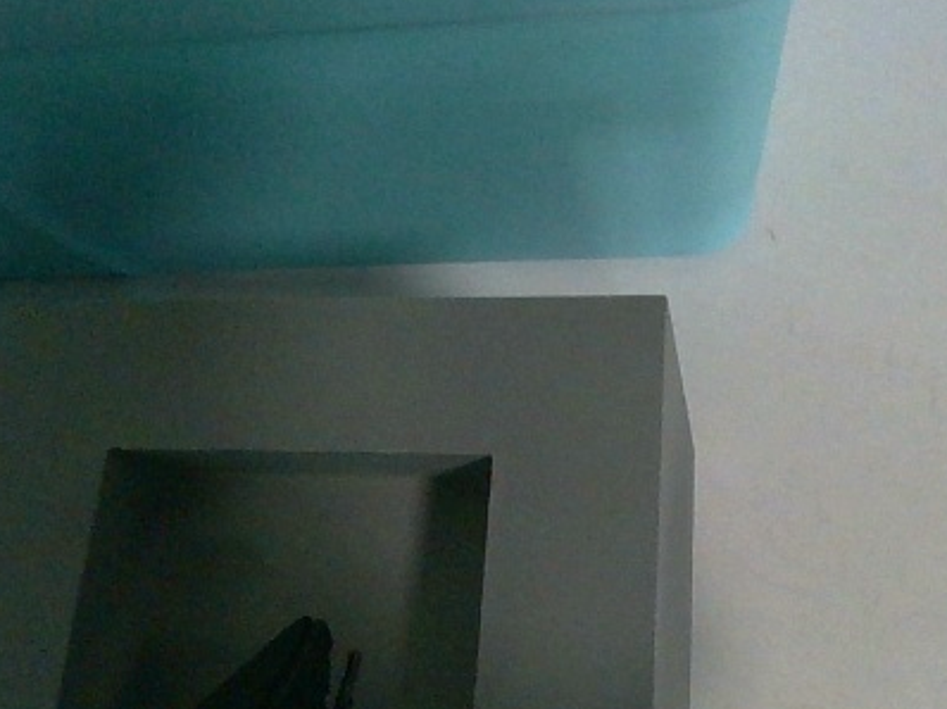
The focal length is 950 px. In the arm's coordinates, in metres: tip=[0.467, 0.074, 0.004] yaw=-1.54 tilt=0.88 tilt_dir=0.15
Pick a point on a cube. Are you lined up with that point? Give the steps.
Cube: pixel (577, 548)
Spot straight below the gripper: (675, 631)
Gap right in the picture ~ -0.012 m
Gap up in the picture ~ 0.009 m
Picture right, in the arm's axes = (cos(yaw), sin(yaw)) = (cos(-1.54), sin(-1.54)) = (0.031, -1.000)
Picture up, in the arm's axes = (-sin(yaw), cos(yaw)) = (1.000, 0.031)
Move = gap right * picture right + gap up * picture up = -0.012 * (0.031, -1.000) + 0.009 * (1.000, 0.031) = (0.009, 0.012) m
Goal = tip + move = (0.467, 0.074) + (0.009, 0.012) = (0.476, 0.086) m
Distance to move = sqrt(0.009**2 + 0.012**2) = 0.015 m
Lined up (within 0.02 m)? 0.015 < 0.02, so yes
